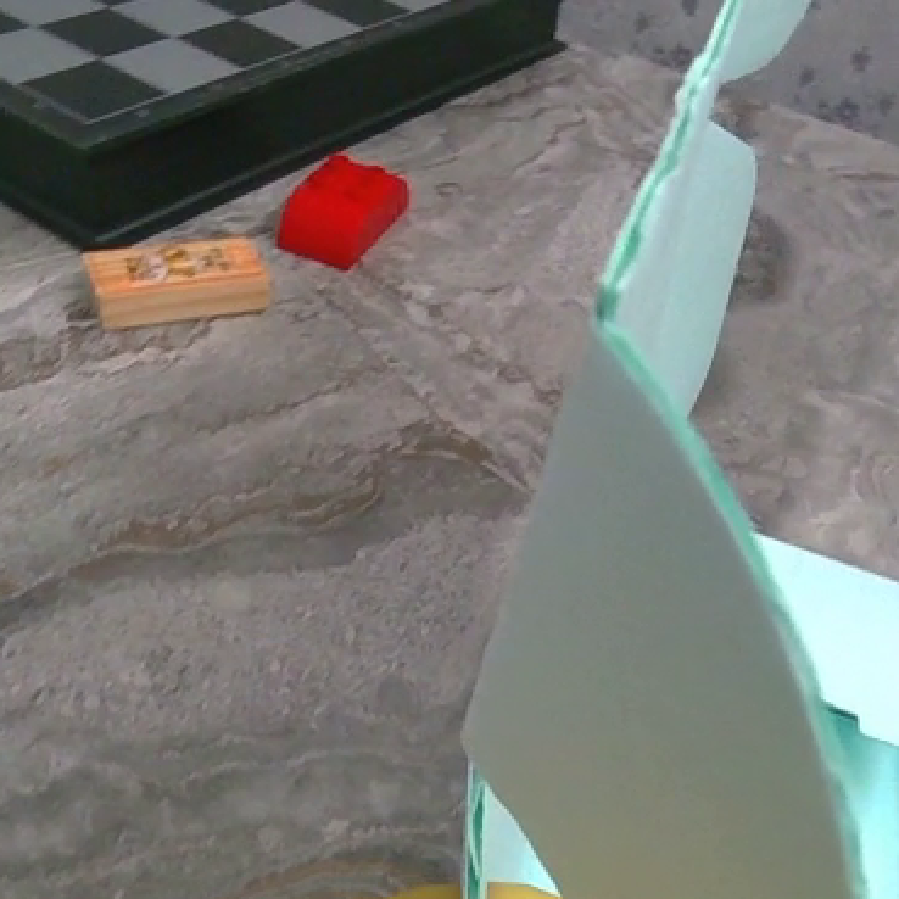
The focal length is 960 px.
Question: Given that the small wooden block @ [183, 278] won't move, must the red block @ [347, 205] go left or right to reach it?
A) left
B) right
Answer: A

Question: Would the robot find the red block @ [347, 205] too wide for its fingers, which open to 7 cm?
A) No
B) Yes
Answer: A

